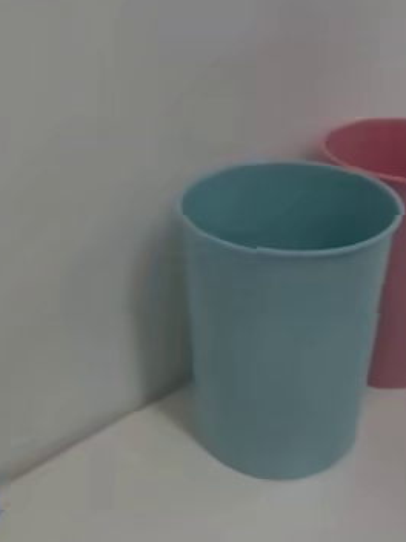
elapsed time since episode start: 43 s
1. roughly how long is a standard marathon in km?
about 42.2 km
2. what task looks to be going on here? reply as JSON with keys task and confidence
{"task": "unclear, maybe approaching or placing the bins", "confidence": "low"}
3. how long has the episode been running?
43 s
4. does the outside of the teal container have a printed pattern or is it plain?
plain, no printed pattern
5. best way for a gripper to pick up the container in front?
pinch the rim, one finger inside
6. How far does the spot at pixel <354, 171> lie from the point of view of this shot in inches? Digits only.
19.1
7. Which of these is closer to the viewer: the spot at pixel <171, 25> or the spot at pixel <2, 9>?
spot at pixel <2, 9>
